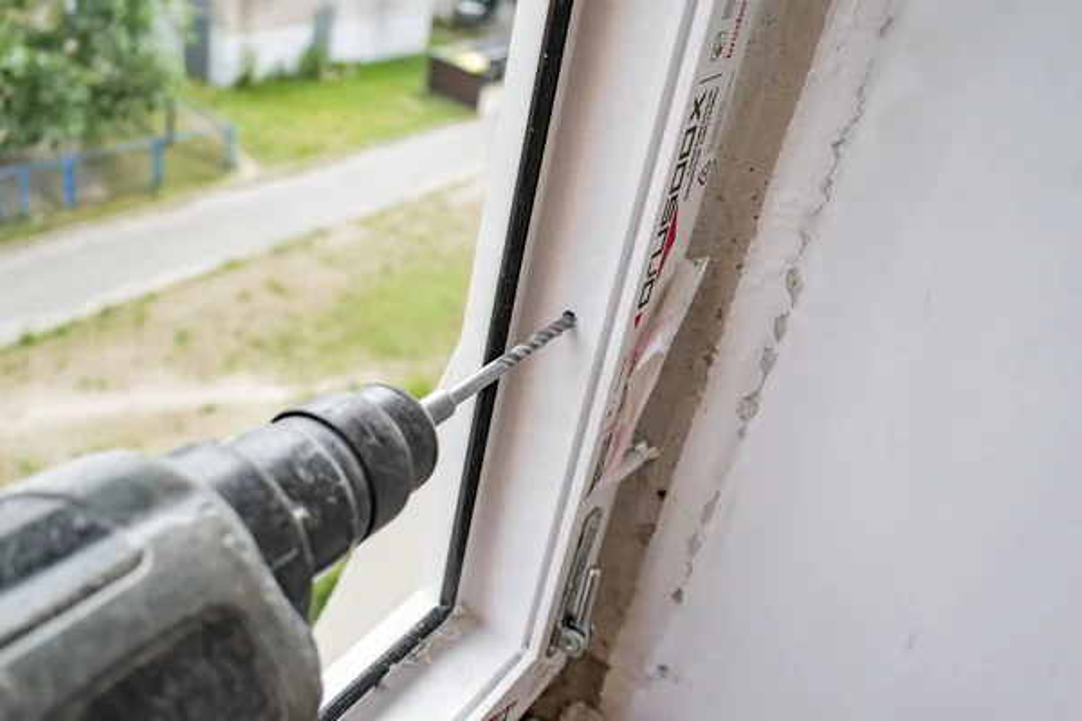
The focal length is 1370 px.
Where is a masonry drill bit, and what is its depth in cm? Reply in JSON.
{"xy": [493, 370], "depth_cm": 69.7}
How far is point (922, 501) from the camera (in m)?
0.765
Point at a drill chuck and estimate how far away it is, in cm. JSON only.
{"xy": [320, 478], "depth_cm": 53.1}
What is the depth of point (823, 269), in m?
0.743
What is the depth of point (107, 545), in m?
0.471
